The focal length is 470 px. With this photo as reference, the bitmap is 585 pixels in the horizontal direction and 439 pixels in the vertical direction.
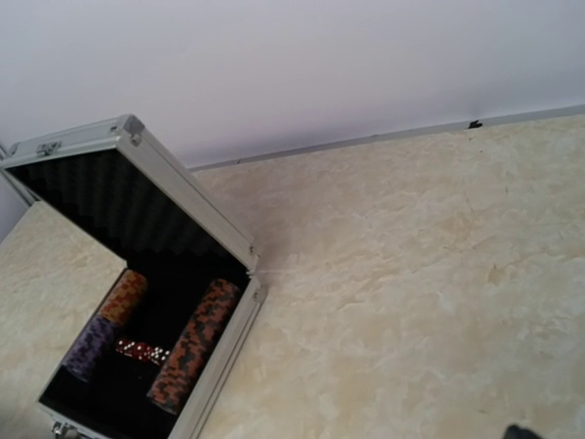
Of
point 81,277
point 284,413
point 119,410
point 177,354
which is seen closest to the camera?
point 284,413

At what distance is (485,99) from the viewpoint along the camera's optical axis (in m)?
0.57

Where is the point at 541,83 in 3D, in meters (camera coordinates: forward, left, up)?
(0.531, -0.319, 0.172)

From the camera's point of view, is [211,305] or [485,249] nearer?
[485,249]

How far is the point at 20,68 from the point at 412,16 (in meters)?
0.64

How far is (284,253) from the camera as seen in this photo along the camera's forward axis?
1.742 feet

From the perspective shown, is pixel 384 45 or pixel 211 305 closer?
pixel 211 305

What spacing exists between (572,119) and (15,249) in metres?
0.96

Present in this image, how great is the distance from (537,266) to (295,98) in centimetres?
39.6

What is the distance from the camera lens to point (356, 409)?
0.36 m

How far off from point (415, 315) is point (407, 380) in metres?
0.07

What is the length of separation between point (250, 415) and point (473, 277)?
9.31 inches

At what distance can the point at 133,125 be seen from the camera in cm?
34.3

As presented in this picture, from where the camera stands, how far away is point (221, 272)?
0.50m

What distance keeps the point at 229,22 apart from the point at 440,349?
0.47 metres

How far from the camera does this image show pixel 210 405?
0.41 m

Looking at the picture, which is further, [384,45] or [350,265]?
[384,45]

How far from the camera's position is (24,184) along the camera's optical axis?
1.474 feet

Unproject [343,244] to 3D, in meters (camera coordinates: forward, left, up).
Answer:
(0.506, -0.060, -0.027)

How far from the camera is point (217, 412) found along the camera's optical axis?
1.342 ft

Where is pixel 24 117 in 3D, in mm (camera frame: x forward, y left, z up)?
(808, 503, 196)

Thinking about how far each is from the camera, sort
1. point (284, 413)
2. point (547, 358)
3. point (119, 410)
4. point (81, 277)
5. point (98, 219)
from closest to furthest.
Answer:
point (547, 358)
point (284, 413)
point (119, 410)
point (98, 219)
point (81, 277)

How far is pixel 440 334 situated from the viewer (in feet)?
1.25
